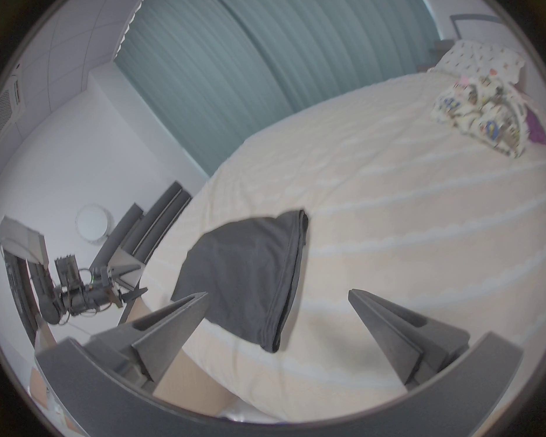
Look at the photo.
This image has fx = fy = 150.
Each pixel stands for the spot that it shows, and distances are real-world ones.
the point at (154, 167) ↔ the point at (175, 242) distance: 2.000 m
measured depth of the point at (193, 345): 0.202 m
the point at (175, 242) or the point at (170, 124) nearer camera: The point at (175, 242)
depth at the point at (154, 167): 1.809 m
